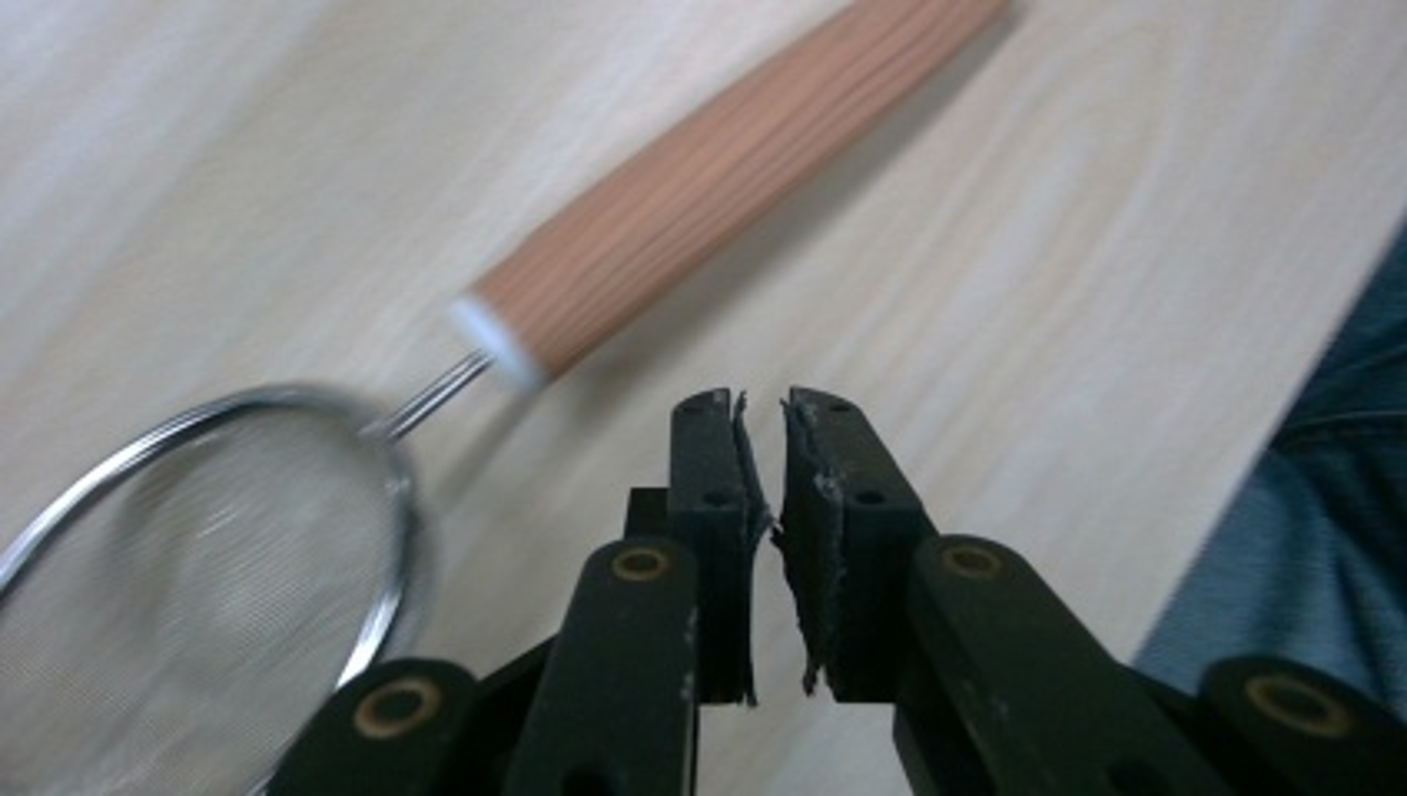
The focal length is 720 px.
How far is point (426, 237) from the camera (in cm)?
13.0
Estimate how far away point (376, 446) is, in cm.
12.5
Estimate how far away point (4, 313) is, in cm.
12.2
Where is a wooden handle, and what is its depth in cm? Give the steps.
Pixel: (652, 220)
Opposite edges: (697, 113), (768, 205)
Apparent span = √((768 − 697)² + (205 − 113)²) = 116 px
Physical span ≈ 2.0 cm
Depth = focal length × physical span ÷ apparent span = 720 × 2.0 ÷ 116 = 12.4 cm
